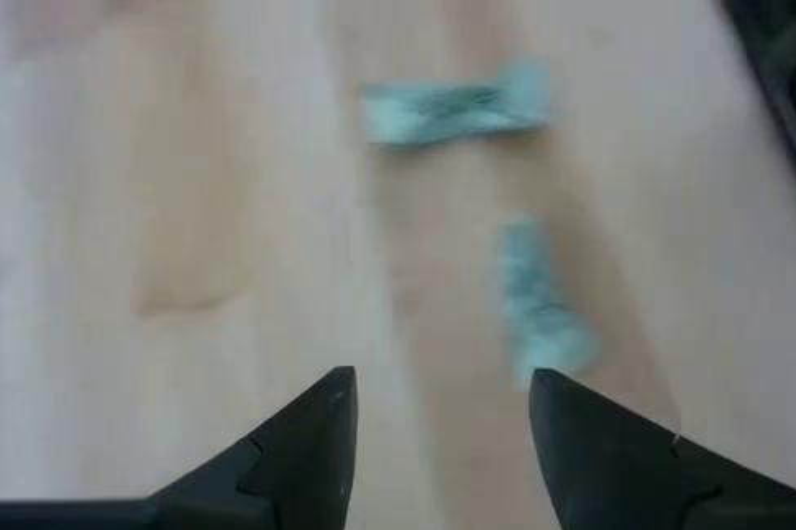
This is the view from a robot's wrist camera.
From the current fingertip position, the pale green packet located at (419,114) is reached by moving 0cm to the left, 5cm up and 10cm forward.
